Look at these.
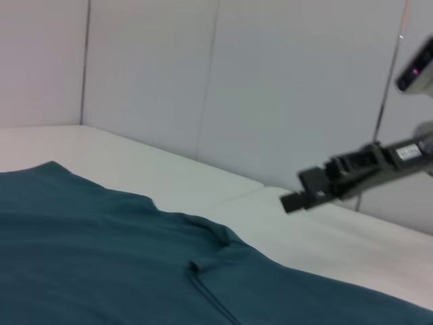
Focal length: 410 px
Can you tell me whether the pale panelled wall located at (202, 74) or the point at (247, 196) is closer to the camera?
That would be the point at (247, 196).

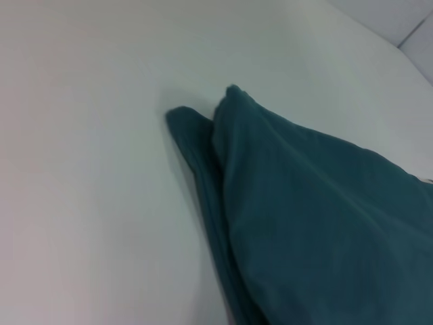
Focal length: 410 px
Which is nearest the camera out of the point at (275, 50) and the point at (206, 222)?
The point at (206, 222), it seems.

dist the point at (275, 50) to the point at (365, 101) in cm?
Roughly 17.5 cm in a straight line.

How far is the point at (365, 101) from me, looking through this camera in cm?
Depth: 63.0 cm.

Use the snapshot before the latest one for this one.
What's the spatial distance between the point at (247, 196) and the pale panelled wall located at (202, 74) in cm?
It's about 34.2 cm.

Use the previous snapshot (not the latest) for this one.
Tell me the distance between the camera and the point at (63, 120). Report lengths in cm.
That's 113.3 cm.

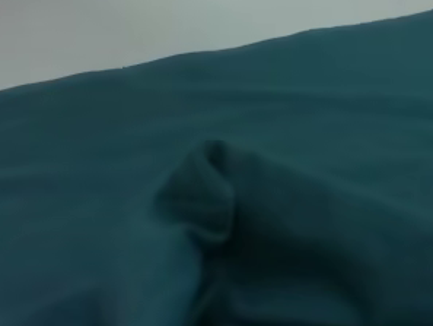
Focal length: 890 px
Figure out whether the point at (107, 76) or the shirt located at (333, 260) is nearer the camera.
The shirt located at (333, 260), I think.

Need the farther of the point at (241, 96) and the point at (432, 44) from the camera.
The point at (432, 44) is the more distant one.

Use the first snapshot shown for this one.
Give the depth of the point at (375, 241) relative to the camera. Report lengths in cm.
Approximately 67.3 cm.

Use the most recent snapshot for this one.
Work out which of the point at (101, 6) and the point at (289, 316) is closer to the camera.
The point at (289, 316) sits closer.

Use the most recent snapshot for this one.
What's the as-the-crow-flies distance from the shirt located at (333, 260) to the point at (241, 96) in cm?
My estimate is 24.6 cm.

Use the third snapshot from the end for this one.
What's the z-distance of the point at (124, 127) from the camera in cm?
111.5 cm.

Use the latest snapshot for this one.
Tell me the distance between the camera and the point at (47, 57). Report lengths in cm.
About 62.9 cm.

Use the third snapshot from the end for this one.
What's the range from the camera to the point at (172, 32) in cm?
99.6 cm from the camera.

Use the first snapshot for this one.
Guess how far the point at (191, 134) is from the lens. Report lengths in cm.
Maybe 101.2 cm.

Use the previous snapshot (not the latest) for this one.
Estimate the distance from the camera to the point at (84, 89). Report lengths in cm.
It's roughly 27.4 cm from the lens.

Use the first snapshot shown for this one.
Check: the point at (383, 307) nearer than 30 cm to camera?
no

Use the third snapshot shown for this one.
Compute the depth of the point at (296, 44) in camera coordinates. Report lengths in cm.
64.4 cm from the camera.

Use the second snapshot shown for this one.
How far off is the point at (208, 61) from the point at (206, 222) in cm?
It's about 21.1 cm.

